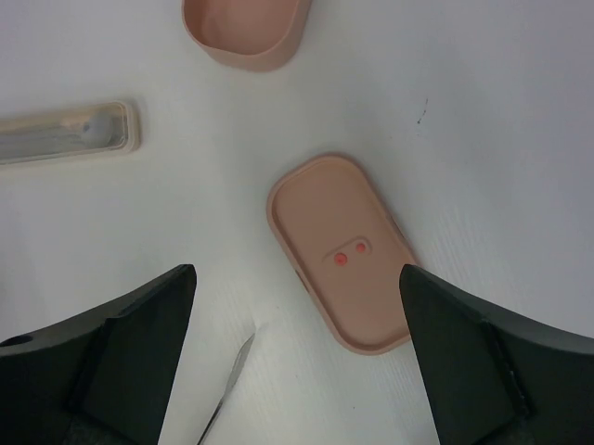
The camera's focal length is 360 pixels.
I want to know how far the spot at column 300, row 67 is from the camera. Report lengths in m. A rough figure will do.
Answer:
0.34 m
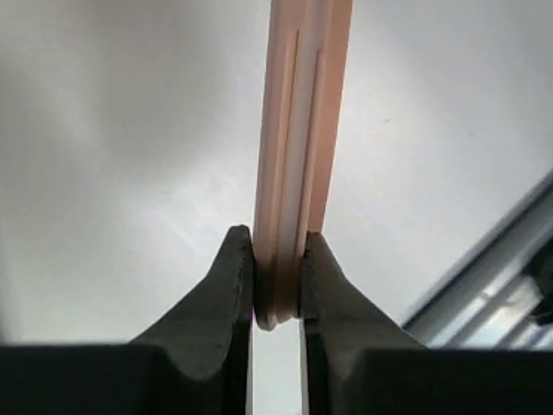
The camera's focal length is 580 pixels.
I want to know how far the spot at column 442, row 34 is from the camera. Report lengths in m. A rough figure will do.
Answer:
0.32 m
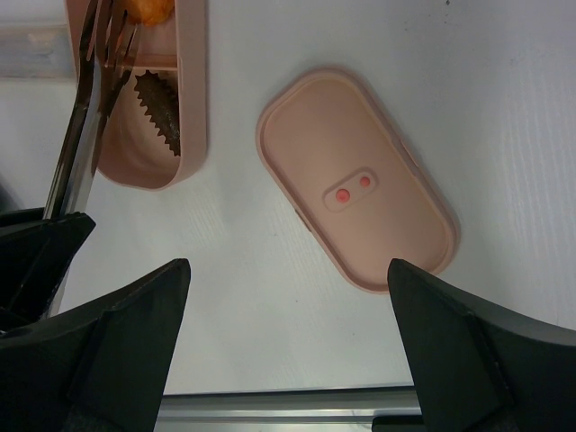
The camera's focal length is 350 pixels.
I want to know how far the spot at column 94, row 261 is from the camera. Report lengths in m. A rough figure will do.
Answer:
0.41 m
